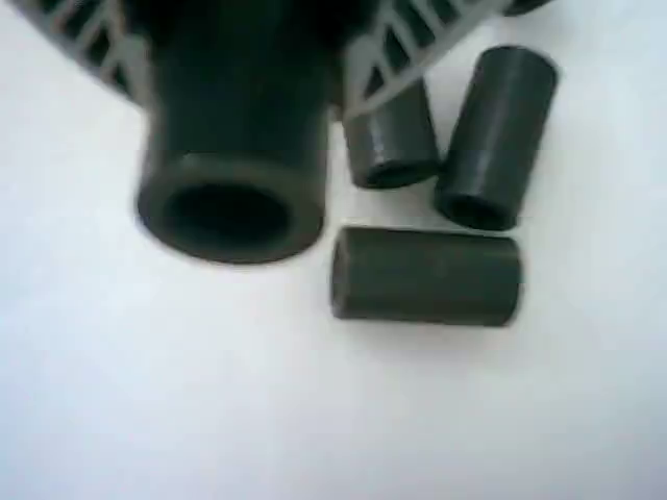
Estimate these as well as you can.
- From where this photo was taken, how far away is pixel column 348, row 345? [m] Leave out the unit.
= 0.233
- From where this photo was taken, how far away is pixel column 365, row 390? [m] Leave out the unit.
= 0.236
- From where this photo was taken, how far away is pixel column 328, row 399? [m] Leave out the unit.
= 0.240
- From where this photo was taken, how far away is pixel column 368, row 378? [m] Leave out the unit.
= 0.235
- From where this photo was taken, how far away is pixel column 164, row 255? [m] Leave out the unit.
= 0.232
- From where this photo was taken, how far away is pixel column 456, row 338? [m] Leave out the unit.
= 0.226
